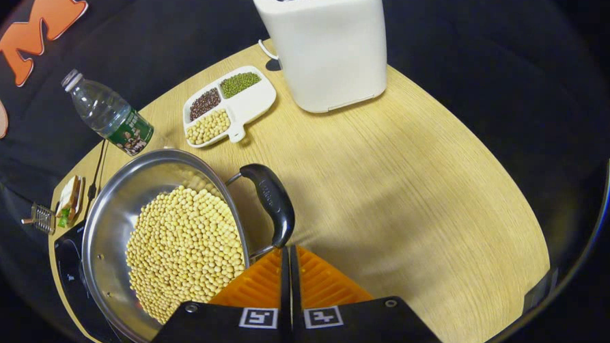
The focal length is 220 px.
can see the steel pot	yes
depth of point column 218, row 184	0.17 metres
